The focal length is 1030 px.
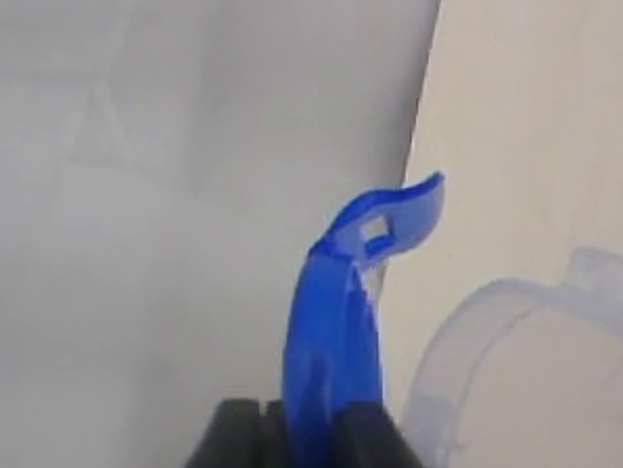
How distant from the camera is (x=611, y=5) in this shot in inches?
17.64

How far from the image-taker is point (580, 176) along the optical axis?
0.444 m

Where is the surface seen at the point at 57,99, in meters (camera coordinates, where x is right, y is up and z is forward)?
(-0.130, 0.069, 0.529)

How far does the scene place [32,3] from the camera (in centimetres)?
52.6

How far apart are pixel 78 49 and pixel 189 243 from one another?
11.6 centimetres

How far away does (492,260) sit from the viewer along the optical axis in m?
0.494

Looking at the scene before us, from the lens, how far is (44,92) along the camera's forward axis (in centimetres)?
52.7

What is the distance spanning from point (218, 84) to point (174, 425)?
7.31 inches

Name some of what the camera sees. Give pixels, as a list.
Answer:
- blue lid (335,301)

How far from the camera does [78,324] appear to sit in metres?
0.533

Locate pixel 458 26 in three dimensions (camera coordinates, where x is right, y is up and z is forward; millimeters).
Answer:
(81, 115, 570)

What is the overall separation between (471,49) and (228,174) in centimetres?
14.7

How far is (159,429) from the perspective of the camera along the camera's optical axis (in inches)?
21.59

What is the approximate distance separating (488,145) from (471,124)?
0.077ft

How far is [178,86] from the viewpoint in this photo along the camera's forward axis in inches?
21.72
